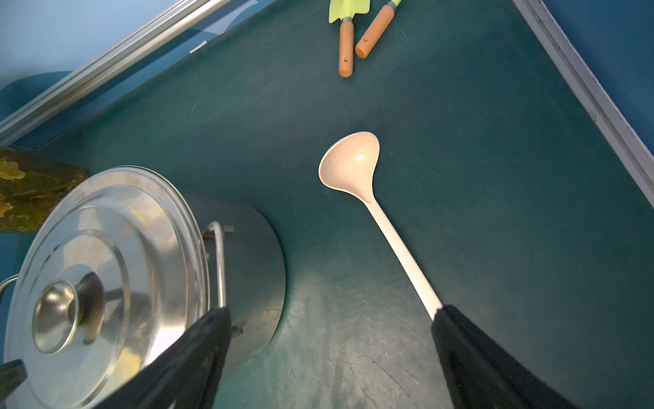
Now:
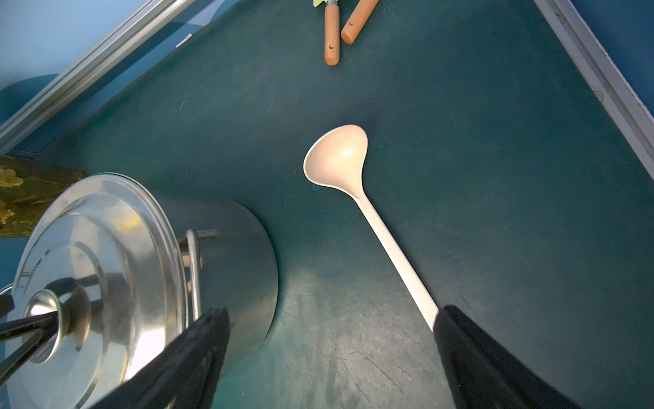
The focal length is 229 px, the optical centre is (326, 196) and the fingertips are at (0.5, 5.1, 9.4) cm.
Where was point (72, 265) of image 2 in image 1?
[90, 255]
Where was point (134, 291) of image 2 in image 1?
[155, 282]
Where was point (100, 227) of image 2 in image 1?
[122, 218]
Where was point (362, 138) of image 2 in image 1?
[375, 145]
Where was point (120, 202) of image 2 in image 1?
[142, 194]
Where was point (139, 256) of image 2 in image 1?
[162, 247]
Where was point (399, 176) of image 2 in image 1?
[408, 183]
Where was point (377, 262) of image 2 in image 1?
[386, 266]
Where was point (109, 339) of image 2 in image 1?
[126, 331]
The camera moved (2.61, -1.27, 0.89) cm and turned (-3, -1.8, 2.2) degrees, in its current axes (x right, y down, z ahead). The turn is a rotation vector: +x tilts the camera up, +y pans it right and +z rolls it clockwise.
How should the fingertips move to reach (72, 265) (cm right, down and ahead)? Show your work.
In image 1: (90, 255)
Lens distortion: small
Without the rotation = (90, 255) rotated by (3, 1.8, -2.2) degrees = (109, 249)
Disparity in x = 109 - 72 = 37 px
Pixels from centre = 109 - 326 = -217 px
Depth = (focal length · move right - pixels from centre · move ahead) / disparity = (229 · 2.61 - (-217) · 0.89) / 37 = (597.69 - (-193.13)) / 37 = 790.82 / 37 = 21.4 cm
Right of the camera ≈ -23.8 cm
Down from the camera ≈ 6.1 cm
Offset = (right, down, depth) - fingertips = (-23.8, 6.1, 21.4) - (0.5, 5.1, 9.4) = (-24.3, 1.0, 12.0) cm
If I closed now, would that point be between the fingertips? no
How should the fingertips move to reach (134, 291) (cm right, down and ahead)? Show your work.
In image 1: (155, 282)
Lens distortion: small
Without the rotation = (155, 282) rotated by (3, 1.8, -2.2) degrees = (172, 273)
Disparity in x = 172 - 134 = 38 px
Pixels from centre = 172 - 326 = -154 px
Depth = (focal length · move right - pixels from centre · move ahead) / disparity = (229 · 2.61 - (-154) · 0.89) / 38 = (597.69 - (-137.06)) / 38 = 734.75 / 38 = 19.3 cm
Right of the camera ≈ -16.2 cm
Down from the camera ≈ 7.6 cm
Offset = (right, down, depth) - fingertips = (-16.2, 7.6, 19.3) - (0.5, 5.1, 9.4) = (-16.7, 2.5, 9.9) cm
If I closed now, would that point be between the fingertips? no
